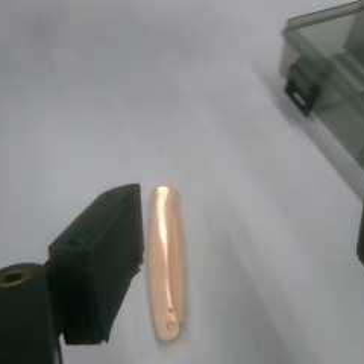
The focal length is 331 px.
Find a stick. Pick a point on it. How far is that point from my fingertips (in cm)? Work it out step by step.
Where the fingertips would meet: at (246, 201), depth ≈ 11.2 cm
Stick: at (166, 263), depth ≈ 16.8 cm
Ahead = object depth − fingertip depth = 16.8 − 11.2 = 5.6 cm
Right of the fingertips ≈ -3.7 cm
Down from the fingertips ≈ 3.5 cm
Total distance = √(ahead² + right² + down²) = √(5.6² + (-3.7)² + 3.5²) = 7.6 cm
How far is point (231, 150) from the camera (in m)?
0.21
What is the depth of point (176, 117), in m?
0.22
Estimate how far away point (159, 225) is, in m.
0.18
